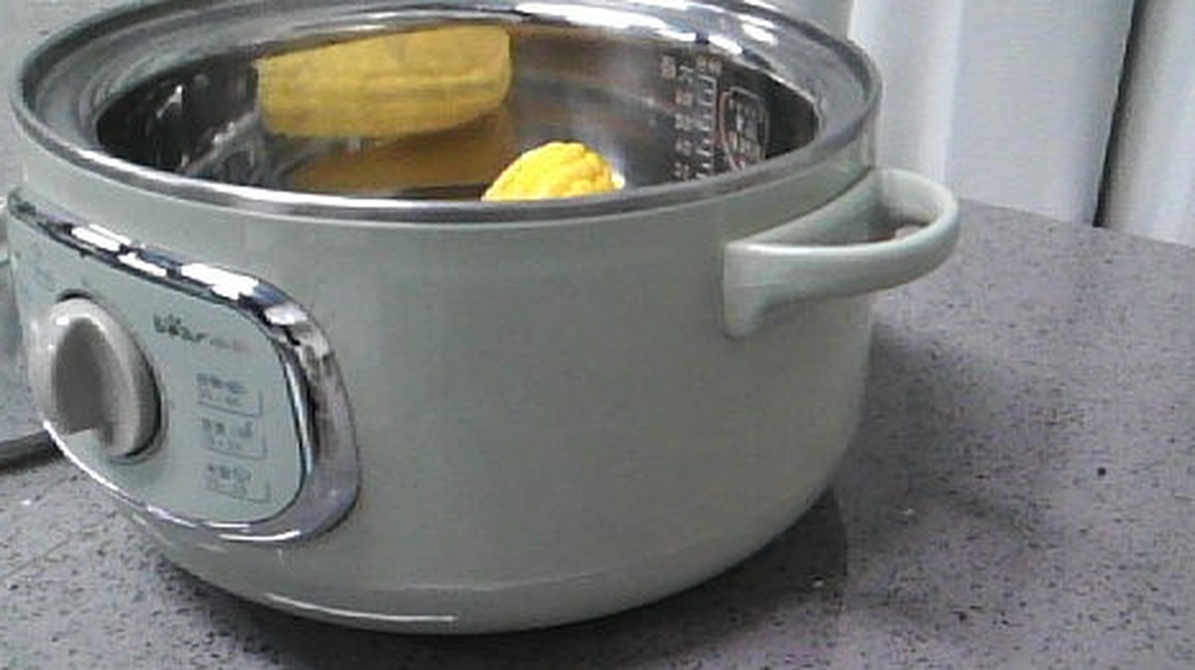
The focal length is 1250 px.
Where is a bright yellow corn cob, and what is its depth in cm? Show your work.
Location: (551, 175)
Edges: (501, 174), (613, 166)
Size in the image = sqrt((613 - 501)**2 + (174 - 166)**2) = 112 px
True size ~ 3.9 cm
Depth = focal length * true size / size in the image = 1250 * 3.9 / 112 = 43.5 cm
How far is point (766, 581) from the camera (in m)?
0.384
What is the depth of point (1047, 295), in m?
0.570
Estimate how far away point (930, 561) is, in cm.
39.8
